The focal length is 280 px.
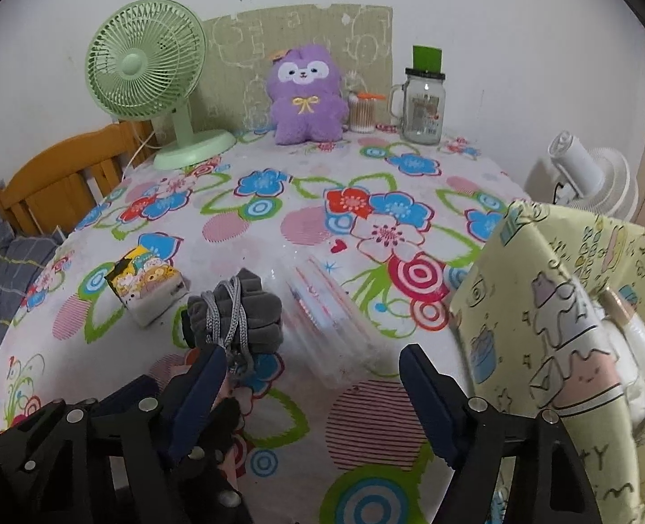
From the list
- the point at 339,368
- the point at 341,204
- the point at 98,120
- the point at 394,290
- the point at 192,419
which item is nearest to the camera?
the point at 192,419

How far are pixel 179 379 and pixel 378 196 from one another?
10.86 inches

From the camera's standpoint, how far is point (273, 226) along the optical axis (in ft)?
0.88

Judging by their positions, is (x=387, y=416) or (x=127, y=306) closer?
(x=387, y=416)

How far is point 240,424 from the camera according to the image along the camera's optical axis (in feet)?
0.43

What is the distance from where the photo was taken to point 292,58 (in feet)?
1.36

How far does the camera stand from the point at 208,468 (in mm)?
76

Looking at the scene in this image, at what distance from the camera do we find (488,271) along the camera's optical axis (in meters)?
0.13

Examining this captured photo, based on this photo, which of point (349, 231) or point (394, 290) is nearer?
point (394, 290)

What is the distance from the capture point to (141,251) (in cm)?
21.4

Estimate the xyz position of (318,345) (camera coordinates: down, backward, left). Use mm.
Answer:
(51, -163, 2)

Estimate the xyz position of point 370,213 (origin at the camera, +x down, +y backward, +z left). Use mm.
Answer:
(-50, -277, -49)

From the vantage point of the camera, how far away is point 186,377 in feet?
0.26

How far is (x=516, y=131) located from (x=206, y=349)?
78.9 centimetres

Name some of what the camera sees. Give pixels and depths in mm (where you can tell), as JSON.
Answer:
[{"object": "pouch", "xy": [238, 318], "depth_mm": 144}, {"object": "green fan", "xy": [148, 71], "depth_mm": 270}, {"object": "yellow-green fabric bin", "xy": [561, 327]}, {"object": "glass mug", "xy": [422, 103]}, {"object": "cotton-swab jar", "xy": [364, 112], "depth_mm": 468}, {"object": "clear plastic packet", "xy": [332, 327]}]

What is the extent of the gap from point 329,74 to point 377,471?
538 millimetres

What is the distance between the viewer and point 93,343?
16.6cm

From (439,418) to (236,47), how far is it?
64.8cm
